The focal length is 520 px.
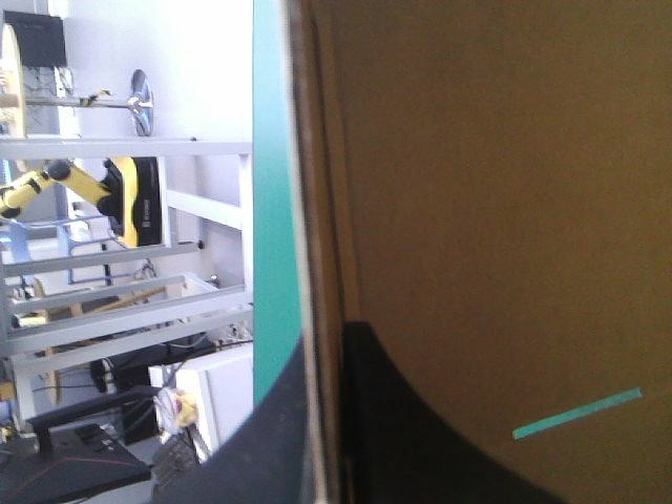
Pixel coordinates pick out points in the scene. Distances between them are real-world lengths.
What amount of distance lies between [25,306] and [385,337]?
94.62 inches

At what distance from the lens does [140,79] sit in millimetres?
3298

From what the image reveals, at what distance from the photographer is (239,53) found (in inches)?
90.68

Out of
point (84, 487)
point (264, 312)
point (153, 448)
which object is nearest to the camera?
point (264, 312)

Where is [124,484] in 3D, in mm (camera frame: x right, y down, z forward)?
(-451, 562, 1139)

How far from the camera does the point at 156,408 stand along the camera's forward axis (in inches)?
58.53

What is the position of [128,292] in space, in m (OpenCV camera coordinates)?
(-1.017, 0.332, 2.612)

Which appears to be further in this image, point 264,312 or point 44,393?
point 44,393

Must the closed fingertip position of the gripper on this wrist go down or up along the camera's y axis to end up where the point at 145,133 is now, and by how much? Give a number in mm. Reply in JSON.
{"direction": "up", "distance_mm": 614}

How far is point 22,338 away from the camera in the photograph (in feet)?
5.04

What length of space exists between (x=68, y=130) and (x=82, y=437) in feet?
11.13

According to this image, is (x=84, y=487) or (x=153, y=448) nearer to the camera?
(x=84, y=487)

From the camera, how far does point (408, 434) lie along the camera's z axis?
74 mm

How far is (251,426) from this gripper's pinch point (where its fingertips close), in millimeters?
45

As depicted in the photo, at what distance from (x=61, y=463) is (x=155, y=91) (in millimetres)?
2393

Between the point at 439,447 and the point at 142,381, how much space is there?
6.319 ft

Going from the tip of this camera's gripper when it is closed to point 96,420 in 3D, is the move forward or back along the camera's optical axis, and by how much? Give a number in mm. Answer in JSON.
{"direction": "forward", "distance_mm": 1323}

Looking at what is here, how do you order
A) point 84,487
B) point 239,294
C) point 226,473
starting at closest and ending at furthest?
1. point 226,473
2. point 84,487
3. point 239,294

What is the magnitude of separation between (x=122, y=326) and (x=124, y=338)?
2.50 inches

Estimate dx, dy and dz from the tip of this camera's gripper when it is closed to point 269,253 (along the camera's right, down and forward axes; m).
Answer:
(-0.070, -0.002, 0.444)

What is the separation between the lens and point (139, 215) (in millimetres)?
3025

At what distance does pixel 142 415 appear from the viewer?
5.104ft

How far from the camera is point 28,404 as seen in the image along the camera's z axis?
1.51m

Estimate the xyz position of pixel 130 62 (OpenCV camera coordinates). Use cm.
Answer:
(-131.1, -106.8, 341.1)

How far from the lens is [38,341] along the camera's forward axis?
1570 mm

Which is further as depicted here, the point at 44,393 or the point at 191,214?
the point at 191,214

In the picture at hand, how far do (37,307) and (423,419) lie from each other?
249.2 centimetres
